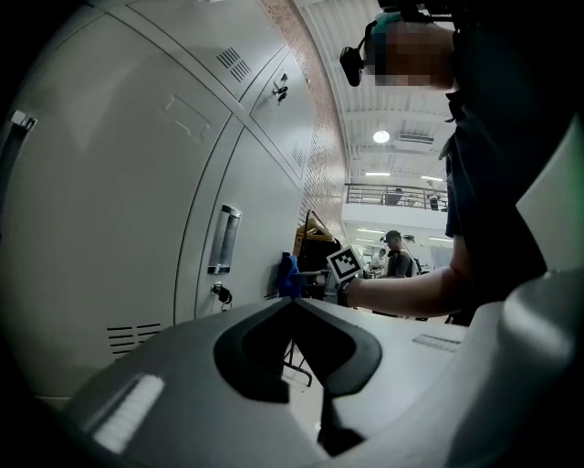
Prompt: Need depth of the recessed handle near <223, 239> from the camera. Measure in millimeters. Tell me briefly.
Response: Looks like 200mm.

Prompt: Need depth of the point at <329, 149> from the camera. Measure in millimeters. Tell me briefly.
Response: Looks like 2588mm.

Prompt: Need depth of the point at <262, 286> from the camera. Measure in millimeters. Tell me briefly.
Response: Looks like 303mm.

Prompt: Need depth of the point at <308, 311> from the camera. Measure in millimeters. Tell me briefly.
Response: Looks like 85mm.

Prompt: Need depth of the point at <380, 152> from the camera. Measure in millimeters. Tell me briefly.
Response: Looks like 4245mm.

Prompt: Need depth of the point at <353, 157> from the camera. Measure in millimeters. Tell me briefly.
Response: Looks like 4900mm.

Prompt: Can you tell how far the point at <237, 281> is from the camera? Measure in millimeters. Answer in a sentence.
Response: I'd say 234mm.

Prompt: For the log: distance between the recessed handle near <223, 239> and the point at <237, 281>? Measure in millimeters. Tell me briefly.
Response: Roughly 85mm.

